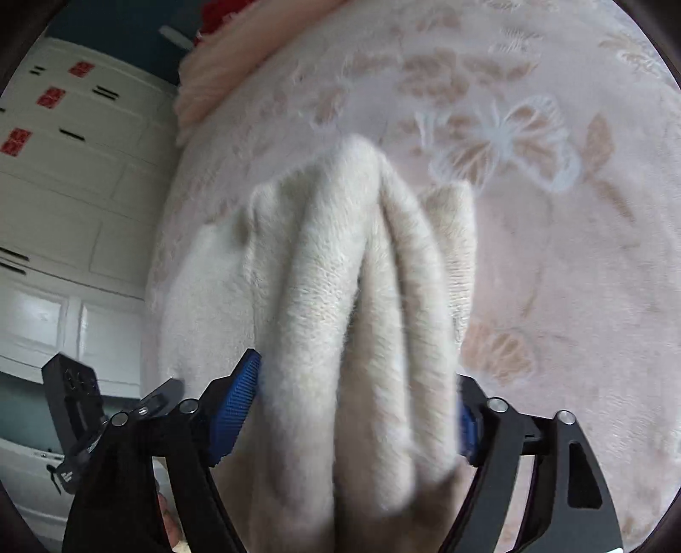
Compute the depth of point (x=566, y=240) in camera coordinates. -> Maybe 11.3 cm.
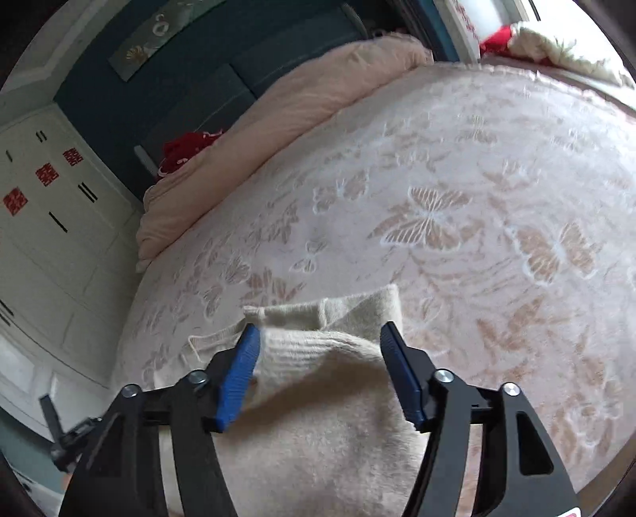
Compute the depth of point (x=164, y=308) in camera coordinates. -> Maybe 57.3 cm.
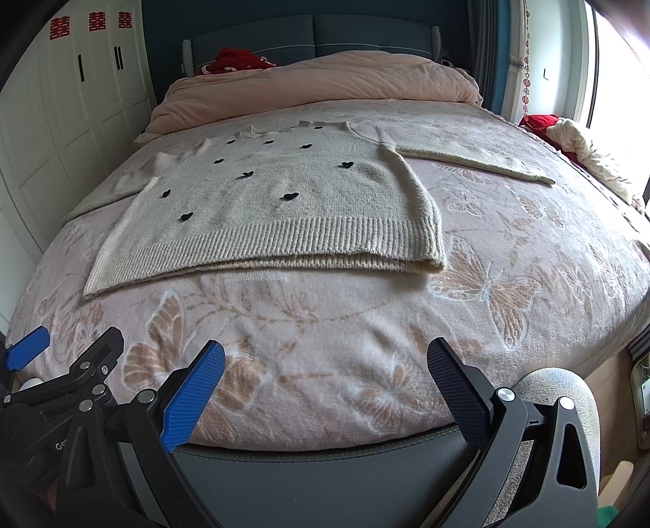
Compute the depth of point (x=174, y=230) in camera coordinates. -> Maybe 34.3 cm.
